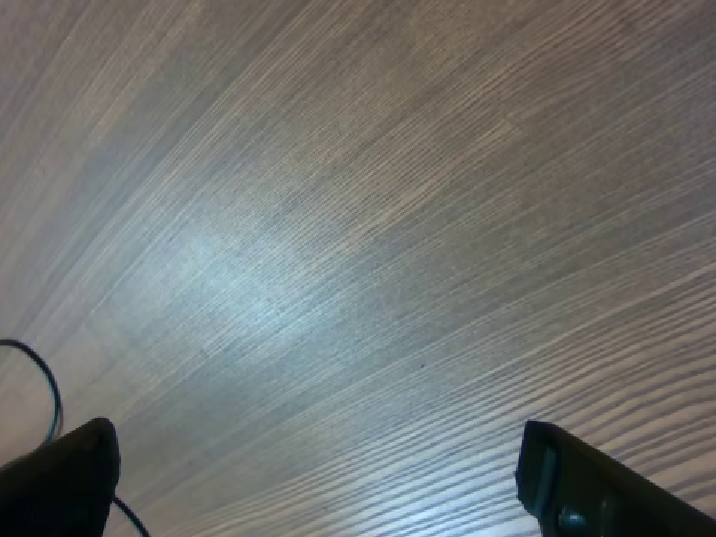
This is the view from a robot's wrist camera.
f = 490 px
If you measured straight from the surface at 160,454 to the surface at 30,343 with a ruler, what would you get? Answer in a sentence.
I'd say 18.8 cm.
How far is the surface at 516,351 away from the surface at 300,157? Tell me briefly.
19.6 cm or so.
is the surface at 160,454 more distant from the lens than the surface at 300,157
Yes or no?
Yes.
